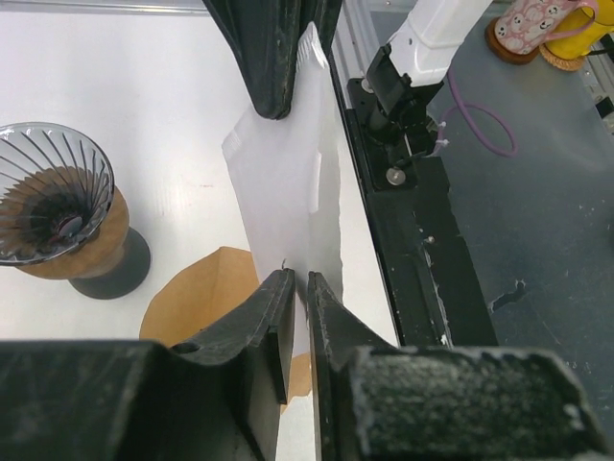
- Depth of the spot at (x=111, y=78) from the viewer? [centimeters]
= 52.4
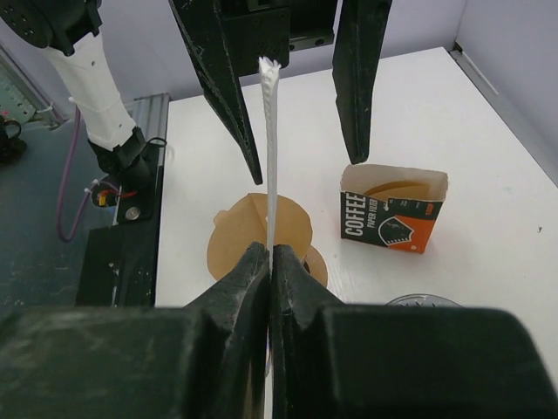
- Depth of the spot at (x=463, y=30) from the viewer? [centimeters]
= 81.9
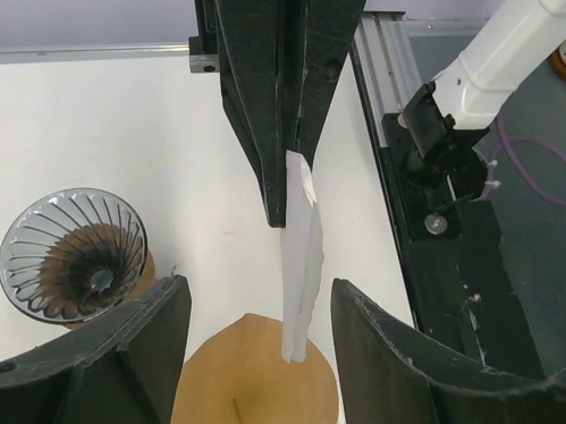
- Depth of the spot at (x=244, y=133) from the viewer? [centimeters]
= 23.1
